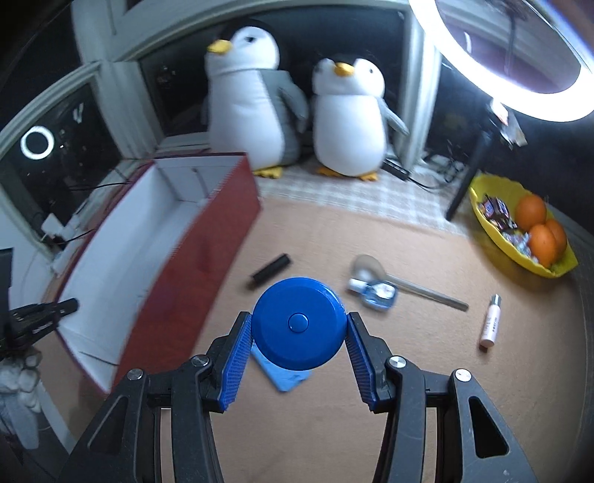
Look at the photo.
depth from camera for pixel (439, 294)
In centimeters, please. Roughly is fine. The estimated depth of pixel (439, 294) from the camera is 24 cm.
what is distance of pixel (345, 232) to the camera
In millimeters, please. Seen from the camera, pixel (345, 232) lies at a depth of 314 mm.
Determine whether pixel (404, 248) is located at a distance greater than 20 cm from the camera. Yes
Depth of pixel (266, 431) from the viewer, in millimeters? From the viewpoint of this photo, pixel (266, 431) is 183 mm away.
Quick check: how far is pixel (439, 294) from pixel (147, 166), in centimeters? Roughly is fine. Pixel (439, 294) and pixel (147, 166) sit about 48 cm from each other.
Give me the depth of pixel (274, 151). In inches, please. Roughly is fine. From the viewpoint of this photo, pixel (274, 151) is 14 in away.
